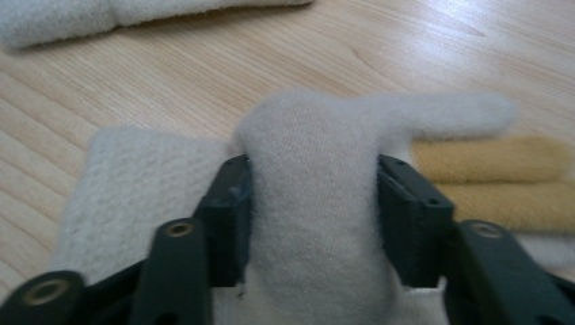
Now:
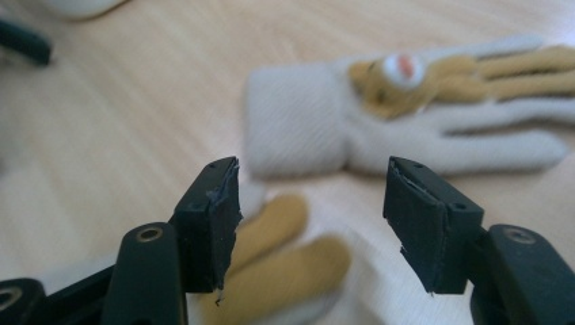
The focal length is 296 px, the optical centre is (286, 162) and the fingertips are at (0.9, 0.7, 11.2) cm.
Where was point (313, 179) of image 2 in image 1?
[83, 41]
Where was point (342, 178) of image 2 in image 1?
[119, 38]
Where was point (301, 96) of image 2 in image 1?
out of view
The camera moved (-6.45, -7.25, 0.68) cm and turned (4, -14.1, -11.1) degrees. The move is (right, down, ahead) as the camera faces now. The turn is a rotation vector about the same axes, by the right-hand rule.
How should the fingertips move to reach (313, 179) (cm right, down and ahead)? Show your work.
In image 1: (83, 41)
Lens distortion: small
Without the rotation = (83, 41) rotated by (-4, 14.1, 11.1) degrees = (200, 51)
Parallax in y = 51 − 179 = -128 px
Pixels from centre = 51 − 162 = -111 px
Depth = (focal length × move down − pixels from centre × move ahead) / parallax = (296 × (-7.25) − (-111) × 0.68) / (-128) = (-2146 − (-75.48)) / (-128) = -2070.52 / (-128) = 16.2 cm
Right of the camera = (x − centre x) × depth / focal length = (313 − 286) × 16.2 / 296 = 1.5 cm
Down from the camera = (y − centre y) × depth / focal length = (179 − 162) × 16.2 / 296 = 0.9 cm
Offset = (right, down, depth) − fingertips = (1.5, 0.9, 16.2) − (0.9, 0.7, 11.2) = (0.6, 0.2, 5.0) cm
Is that point where the fingertips would close? no
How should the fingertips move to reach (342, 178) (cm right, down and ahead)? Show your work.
In image 1: (119, 38)
Lens distortion: small
Without the rotation = (119, 38) rotated by (-4, 14.1, 11.1) degrees = (229, 52)
Parallax in y = 52 − 178 = -126 px
Pixels from centre = 52 − 162 = -110 px
Depth = (focal length × move down − pixels from centre × move ahead) / parallax = (296 × (-7.25) − (-110) × 0.68) / (-126) = (-2146 − (-74.8)) / (-126) = -2071.2 / (-126) = 16.4 cm
Right of the camera = (x − centre x) × depth / focal length = (342 − 286) × 16.4 / 296 = 3.1 cm
Down from the camera = (y − centre y) × depth / focal length = (178 − 162) × 16.4 / 296 = 0.9 cm
Offset = (right, down, depth) − fingertips = (3.1, 0.9, 16.4) − (0.9, 0.7, 11.2) = (2.2, 0.2, 5.2) cm
Is that point where the fingertips would close? no
